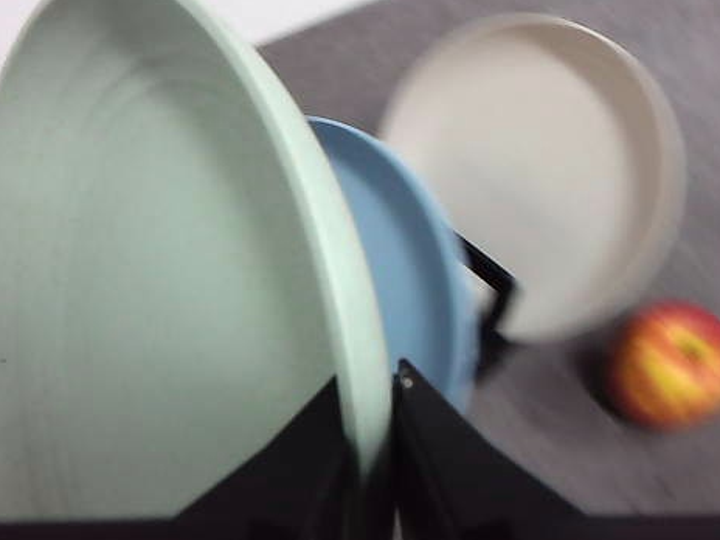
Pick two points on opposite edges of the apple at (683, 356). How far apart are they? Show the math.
Physical span ≈ 7.7 cm
Edge pixels: (649, 426), (706, 311)
Apparent span = √((706 - 649)² + (426 - 311)²) = 128 px
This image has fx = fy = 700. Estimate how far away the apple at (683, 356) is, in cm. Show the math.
Distance = focal length · physical span / apparent span = 700 · 7.7 / 128 = 42.1 cm
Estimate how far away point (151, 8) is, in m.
0.161
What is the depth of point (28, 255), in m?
0.222
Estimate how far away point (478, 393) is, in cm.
45.2
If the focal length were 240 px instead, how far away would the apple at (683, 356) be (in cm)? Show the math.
Distance = focal length · physical span / apparent span = 240 · 7.7 / 128 = 14.4 cm
